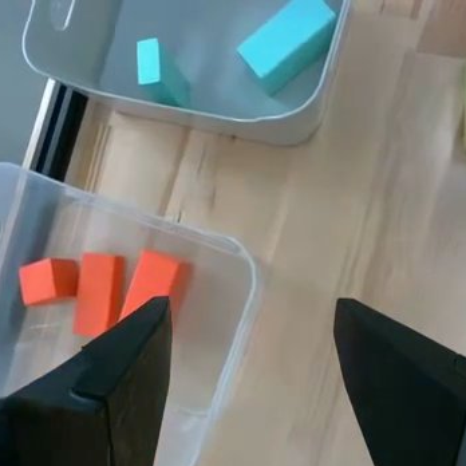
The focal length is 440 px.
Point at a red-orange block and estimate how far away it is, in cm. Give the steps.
Pixel: (48, 276)
Endpoints: (20, 281), (76, 281)
Apparent size = 76 - 20 = 56 px
Actual size: about 4.0 cm
Depth = focal length * actual size / apparent size = 440 * 4.0 / 56 = 31.4 cm
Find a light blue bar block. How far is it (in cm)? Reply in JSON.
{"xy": [161, 78], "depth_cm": 27.5}
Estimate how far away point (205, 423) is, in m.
0.301
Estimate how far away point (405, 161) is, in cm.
28.6
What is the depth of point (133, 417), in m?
0.074
